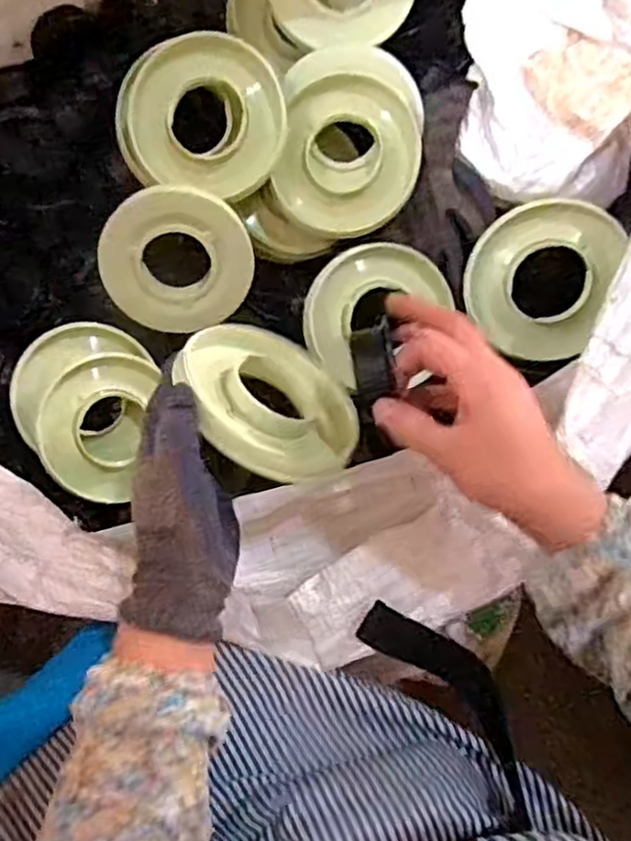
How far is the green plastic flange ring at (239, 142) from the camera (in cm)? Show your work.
Edge pixels: (115, 119), (287, 118)
Real size ≈ 14.3 cm
Size in pixels = √((287 − 115)² + (119 − 118)²) = 172 px
Focal length ≈ 710 px
Depth = focal length × real size / size in pixels = 710 × 14.3 / 172 = 59.0 cm
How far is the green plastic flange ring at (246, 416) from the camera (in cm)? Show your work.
Edge pixels: (195, 334), (335, 473)
Real size ≈ 13.3 cm
Size in pixels = √((335 − 195)² + (473 − 334)²) = 197 px
Depth = focal length × real size / size in pixels = 710 × 13.3 / 197 = 47.9 cm
